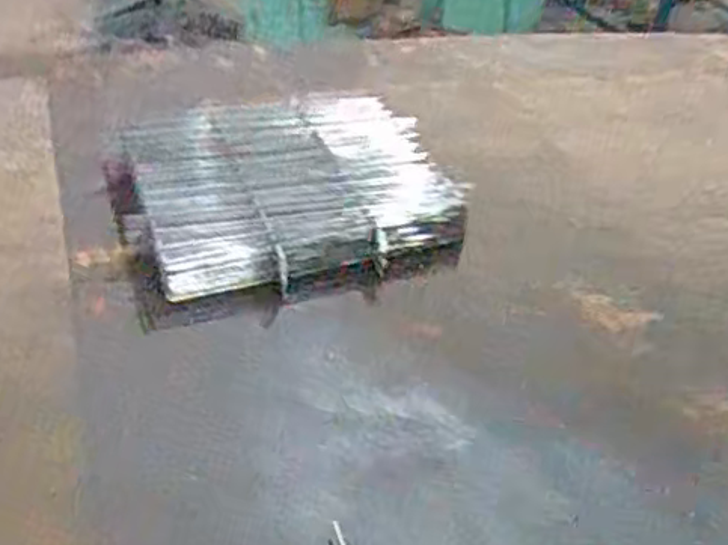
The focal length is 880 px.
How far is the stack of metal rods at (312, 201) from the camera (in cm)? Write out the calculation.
Endpoints: (118, 219), (459, 182)
Physical size ≈ 40.4 cm
Size in pixels = sqrt((459 - 118)^2 + (219 - 182)^2) = 343 px
Distance = focal length * physical size / size in pixels = 880 * 40.4 / 343 = 103.7 cm
